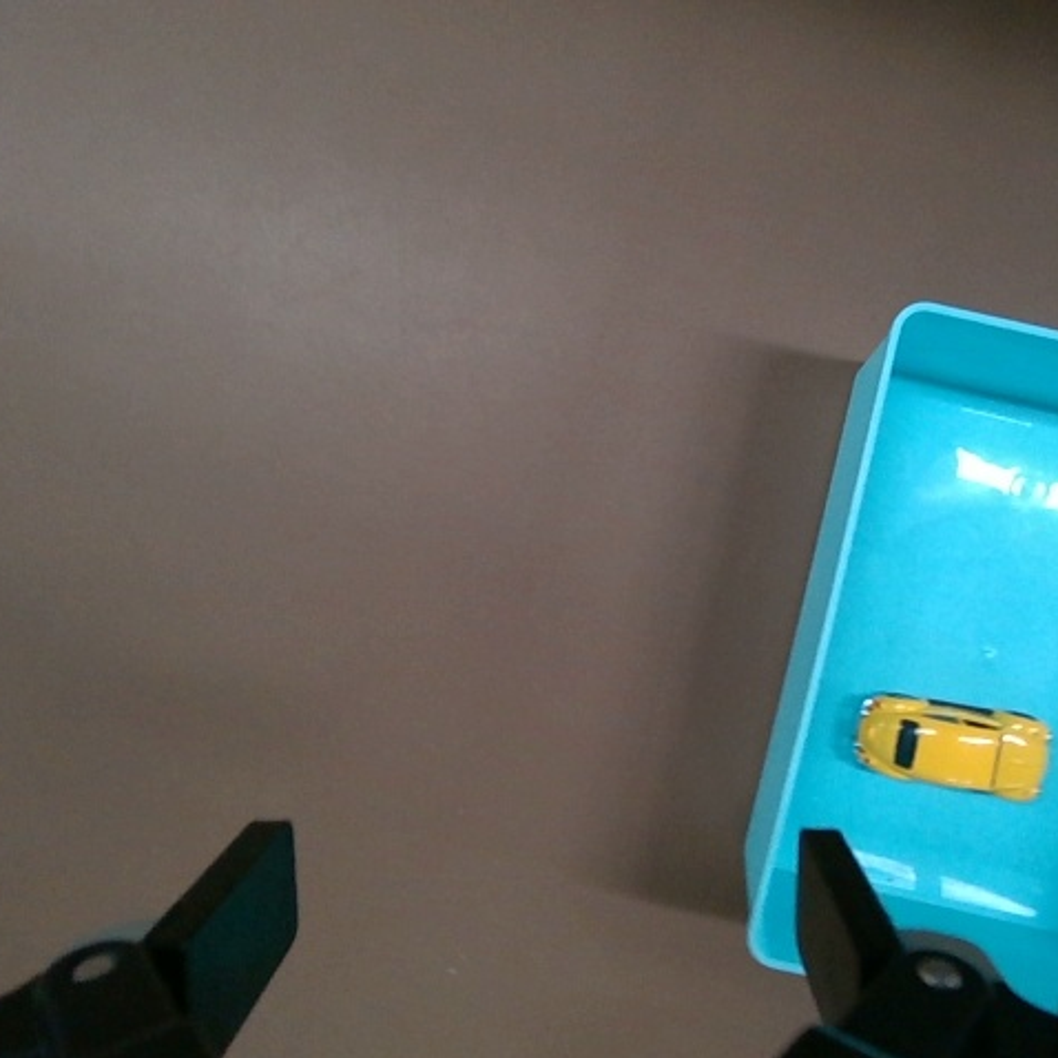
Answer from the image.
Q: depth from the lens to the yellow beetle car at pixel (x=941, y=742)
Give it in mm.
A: ~469 millimeters
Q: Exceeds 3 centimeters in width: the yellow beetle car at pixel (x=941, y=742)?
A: yes
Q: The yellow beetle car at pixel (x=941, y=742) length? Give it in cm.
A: ~10.4 centimeters
